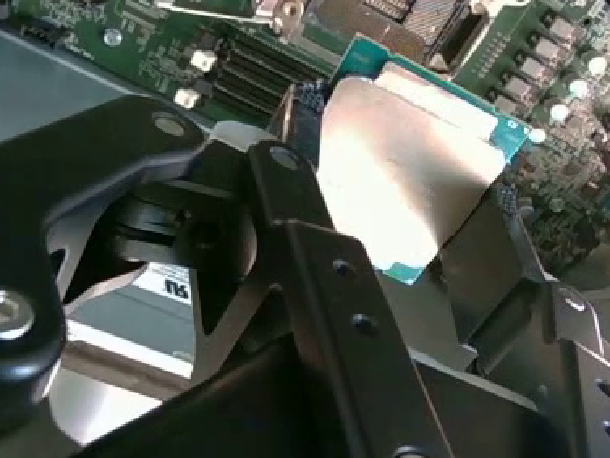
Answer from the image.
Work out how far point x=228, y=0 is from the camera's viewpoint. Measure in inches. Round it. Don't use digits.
Eleven inches.
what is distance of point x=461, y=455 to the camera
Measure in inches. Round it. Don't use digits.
Three inches.
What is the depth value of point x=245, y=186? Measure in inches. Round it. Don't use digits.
Four inches.
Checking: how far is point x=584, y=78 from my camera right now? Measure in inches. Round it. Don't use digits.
Eleven inches.
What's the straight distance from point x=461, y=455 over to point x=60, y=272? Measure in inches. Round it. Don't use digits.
Two inches.
